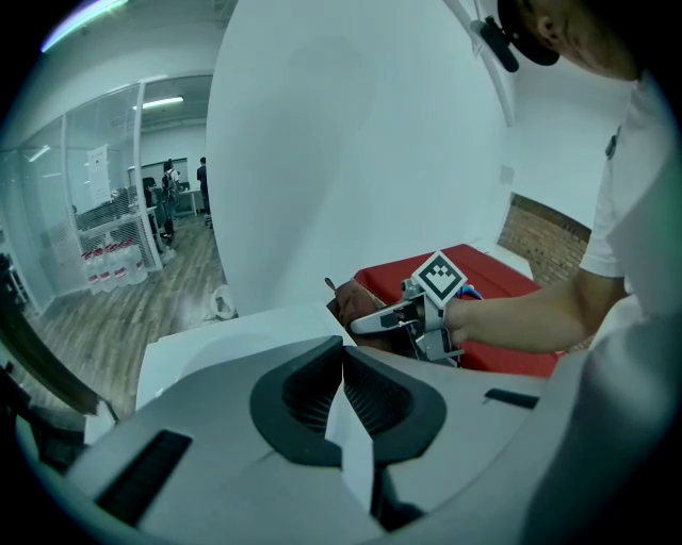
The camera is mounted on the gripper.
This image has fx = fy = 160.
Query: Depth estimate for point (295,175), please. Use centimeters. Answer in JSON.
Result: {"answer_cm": 30.4}
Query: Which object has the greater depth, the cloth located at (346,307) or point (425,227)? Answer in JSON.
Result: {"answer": "point (425,227)"}
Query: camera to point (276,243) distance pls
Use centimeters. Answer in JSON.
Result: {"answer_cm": 35.4}
